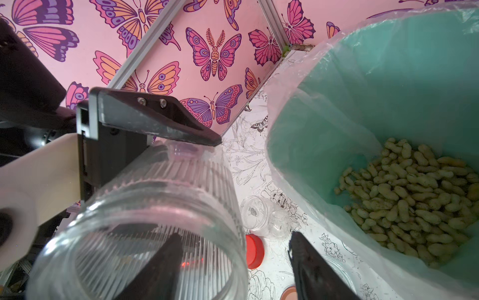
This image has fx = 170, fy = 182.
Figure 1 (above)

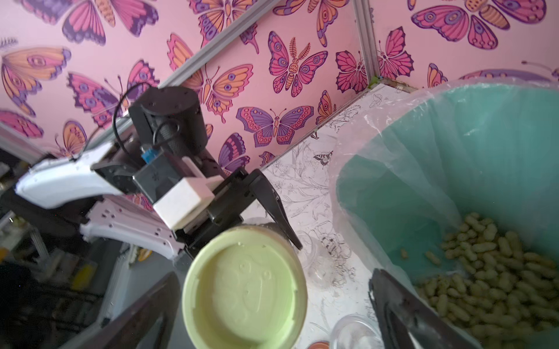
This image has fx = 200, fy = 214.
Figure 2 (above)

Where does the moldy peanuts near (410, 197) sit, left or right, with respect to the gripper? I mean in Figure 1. right
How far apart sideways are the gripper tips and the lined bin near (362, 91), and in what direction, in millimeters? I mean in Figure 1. right: 189
